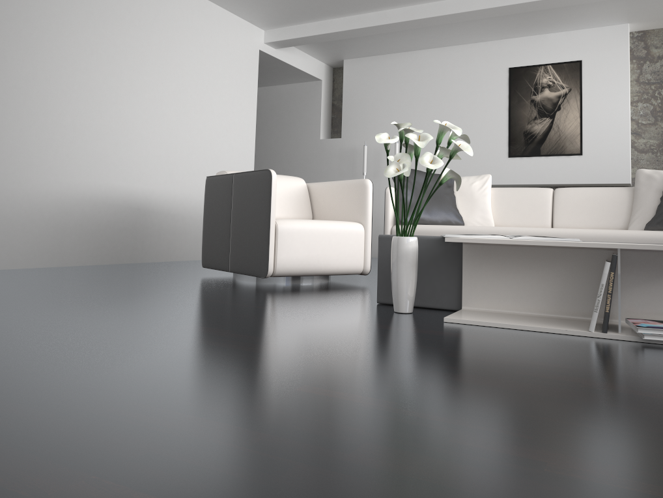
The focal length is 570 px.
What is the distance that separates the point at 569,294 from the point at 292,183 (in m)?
2.22

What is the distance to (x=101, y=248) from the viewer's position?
447 centimetres

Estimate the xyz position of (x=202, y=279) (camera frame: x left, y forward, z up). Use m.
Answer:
(0.79, 3.57, -0.18)

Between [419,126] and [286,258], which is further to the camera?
[419,126]

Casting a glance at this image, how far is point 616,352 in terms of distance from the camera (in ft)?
5.69

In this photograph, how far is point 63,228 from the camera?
4158 mm

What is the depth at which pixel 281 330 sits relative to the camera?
1.92m

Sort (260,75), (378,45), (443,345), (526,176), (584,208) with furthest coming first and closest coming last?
(260,75)
(378,45)
(526,176)
(584,208)
(443,345)

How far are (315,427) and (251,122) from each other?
210 inches

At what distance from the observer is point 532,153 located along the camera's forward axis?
19.9 feet

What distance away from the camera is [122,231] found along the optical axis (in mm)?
4629

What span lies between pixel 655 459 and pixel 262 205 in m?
2.54

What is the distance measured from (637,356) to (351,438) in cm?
110

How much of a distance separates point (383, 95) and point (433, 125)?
77cm

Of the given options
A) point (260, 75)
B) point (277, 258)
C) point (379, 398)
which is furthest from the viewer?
point (260, 75)

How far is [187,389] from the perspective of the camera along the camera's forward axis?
1212 mm

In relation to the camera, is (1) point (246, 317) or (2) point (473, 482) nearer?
(2) point (473, 482)

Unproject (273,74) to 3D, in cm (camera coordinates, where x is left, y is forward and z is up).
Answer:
(73, 709, 221)

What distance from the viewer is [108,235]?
178 inches

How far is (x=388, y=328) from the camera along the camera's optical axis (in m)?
2.02

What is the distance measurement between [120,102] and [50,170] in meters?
0.84

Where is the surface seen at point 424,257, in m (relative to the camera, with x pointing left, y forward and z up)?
(-0.41, 2.55, -0.04)

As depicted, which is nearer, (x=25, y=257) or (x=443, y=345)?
(x=443, y=345)
